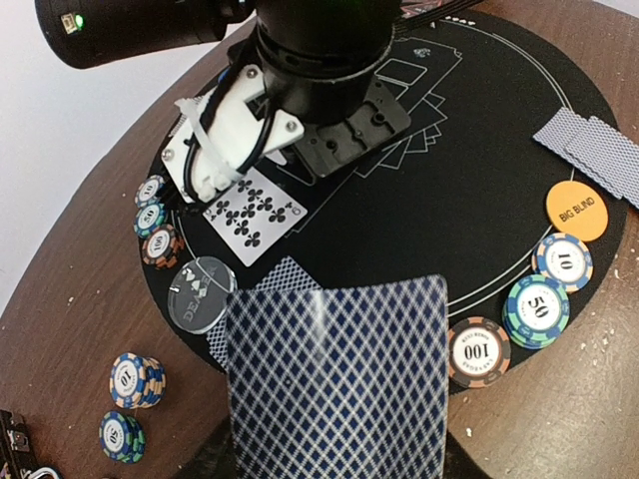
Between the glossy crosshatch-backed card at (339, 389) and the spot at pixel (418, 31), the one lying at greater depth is the spot at pixel (418, 31).
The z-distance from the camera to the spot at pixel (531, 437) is 15 centimeters.
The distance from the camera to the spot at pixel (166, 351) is 24 centimeters.
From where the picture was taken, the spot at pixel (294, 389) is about 7 centimeters away.
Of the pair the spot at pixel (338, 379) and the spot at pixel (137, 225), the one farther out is the spot at pixel (137, 225).
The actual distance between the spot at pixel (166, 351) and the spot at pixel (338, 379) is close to 22 centimeters.
